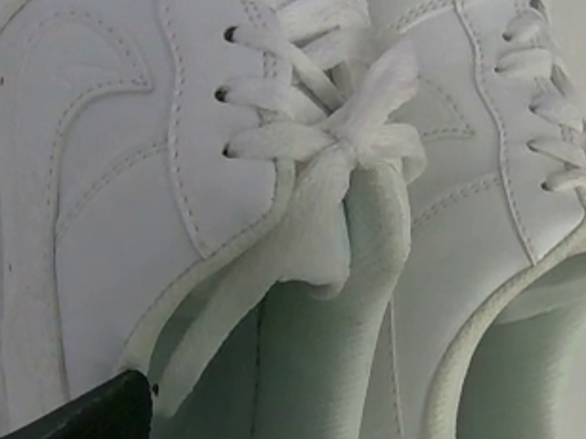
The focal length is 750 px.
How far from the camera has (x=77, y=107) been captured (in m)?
0.159

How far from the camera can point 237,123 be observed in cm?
14.4

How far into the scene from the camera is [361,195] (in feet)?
0.506

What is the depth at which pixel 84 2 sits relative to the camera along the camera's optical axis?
167 mm

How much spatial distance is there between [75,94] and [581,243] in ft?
0.396

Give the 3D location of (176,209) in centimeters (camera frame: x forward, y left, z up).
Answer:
(14.1, 2.1, 0.2)

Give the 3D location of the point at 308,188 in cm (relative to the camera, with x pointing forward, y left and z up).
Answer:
(14.2, -0.3, 0.6)

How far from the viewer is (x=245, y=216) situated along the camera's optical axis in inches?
5.41

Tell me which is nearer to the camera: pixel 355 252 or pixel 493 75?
pixel 355 252

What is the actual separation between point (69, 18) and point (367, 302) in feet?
0.284

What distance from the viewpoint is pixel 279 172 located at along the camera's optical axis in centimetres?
14.0

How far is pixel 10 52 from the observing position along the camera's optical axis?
17.5cm

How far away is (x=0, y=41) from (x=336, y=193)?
3.40 inches

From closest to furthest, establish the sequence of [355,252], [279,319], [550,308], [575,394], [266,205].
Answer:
[266,205] → [355,252] → [279,319] → [550,308] → [575,394]

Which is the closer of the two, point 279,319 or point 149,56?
point 149,56

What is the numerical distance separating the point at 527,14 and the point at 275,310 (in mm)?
110

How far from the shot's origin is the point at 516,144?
0.617 ft

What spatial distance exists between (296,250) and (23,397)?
2.79 inches

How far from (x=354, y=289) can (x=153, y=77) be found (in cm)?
5.9

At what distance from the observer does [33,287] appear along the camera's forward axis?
0.159 meters

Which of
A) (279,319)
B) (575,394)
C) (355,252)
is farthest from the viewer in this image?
(575,394)

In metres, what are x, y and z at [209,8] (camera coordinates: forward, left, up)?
(0.157, 0.016, 0.041)

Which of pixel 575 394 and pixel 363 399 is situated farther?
pixel 575 394
